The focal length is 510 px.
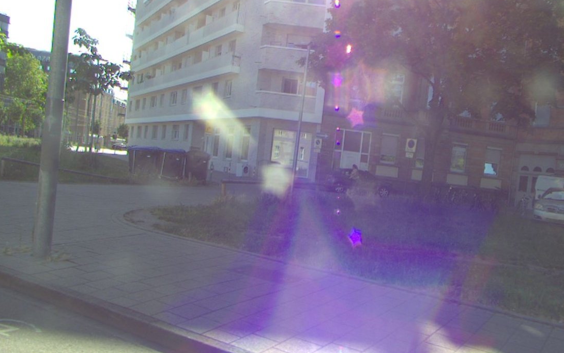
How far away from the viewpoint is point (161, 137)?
54.3 metres

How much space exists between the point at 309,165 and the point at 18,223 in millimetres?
25727

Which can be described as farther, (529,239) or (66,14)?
(529,239)

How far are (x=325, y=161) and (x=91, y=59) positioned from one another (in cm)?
1456

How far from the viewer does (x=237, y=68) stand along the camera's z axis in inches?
1415

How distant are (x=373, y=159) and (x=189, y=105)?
763 inches

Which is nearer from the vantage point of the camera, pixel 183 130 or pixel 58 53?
pixel 58 53

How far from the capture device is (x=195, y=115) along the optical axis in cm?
4353

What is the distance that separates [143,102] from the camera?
6049 cm

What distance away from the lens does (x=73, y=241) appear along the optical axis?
24.8 ft

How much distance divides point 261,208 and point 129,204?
334 centimetres

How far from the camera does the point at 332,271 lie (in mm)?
6871

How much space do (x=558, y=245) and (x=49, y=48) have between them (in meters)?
11.2

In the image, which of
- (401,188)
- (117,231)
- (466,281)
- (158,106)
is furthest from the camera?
(158,106)

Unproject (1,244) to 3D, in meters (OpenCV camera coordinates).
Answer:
(-3.63, 0.86, 7.08)

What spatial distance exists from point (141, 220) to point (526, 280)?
6.92 metres

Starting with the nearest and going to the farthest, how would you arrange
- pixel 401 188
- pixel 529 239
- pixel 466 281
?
pixel 466 281 → pixel 529 239 → pixel 401 188

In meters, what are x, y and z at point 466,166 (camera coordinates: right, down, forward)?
(12.28, -0.66, 32.84)

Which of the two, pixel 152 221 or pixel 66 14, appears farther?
pixel 152 221

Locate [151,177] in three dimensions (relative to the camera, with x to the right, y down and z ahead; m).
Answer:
(-4.79, 0.06, 19.66)

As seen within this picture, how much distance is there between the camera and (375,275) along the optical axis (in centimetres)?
655

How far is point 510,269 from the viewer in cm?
796

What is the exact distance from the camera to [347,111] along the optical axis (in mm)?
32367
